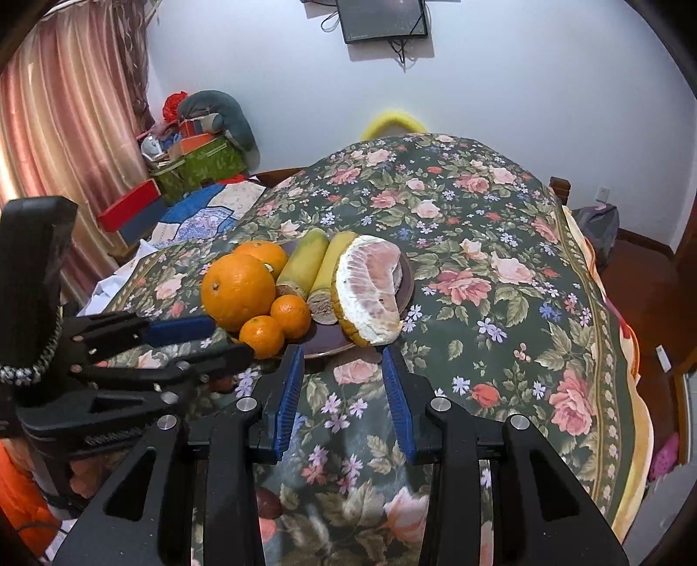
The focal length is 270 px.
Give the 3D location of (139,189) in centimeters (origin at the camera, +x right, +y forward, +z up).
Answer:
(-83.5, 83.3, 41.2)

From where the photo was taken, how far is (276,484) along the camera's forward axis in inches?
5.47

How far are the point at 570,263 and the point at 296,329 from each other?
0.35 meters

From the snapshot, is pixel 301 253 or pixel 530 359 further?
pixel 301 253

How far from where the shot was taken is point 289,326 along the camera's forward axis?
204mm

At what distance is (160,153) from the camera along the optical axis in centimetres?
131.4

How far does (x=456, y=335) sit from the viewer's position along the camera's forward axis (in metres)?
0.20

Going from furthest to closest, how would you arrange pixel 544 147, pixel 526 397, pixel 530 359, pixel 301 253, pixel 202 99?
pixel 202 99
pixel 544 147
pixel 301 253
pixel 530 359
pixel 526 397

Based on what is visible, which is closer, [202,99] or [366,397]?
[366,397]

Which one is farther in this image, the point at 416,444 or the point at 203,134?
the point at 203,134

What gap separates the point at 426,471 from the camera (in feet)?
0.44

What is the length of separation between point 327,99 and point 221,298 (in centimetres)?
141.3

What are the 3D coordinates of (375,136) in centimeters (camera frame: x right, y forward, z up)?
(18.1, 124.0, 79.7)

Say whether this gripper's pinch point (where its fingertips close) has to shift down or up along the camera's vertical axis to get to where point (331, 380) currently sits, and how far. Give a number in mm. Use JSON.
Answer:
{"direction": "down", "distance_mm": 33}

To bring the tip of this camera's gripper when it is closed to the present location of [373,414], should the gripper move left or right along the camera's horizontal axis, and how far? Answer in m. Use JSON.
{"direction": "right", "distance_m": 0.021}

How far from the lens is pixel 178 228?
82.4 centimetres

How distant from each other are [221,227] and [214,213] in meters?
0.10

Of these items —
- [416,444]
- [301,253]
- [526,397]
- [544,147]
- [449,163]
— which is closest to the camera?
[416,444]

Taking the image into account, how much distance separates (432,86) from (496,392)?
4.444 ft

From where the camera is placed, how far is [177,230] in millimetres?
814

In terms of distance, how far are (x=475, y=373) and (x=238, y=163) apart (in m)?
1.79

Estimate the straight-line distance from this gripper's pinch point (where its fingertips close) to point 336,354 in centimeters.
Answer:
8.4

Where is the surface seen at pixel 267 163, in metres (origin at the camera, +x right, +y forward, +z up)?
(-0.476, 1.586, 0.816)

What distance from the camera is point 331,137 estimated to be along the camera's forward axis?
1340 millimetres

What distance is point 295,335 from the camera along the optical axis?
0.21 metres

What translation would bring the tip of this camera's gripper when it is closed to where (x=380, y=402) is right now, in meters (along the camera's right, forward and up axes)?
(0.027, 0.044, -0.042)

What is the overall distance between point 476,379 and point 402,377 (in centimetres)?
11.8
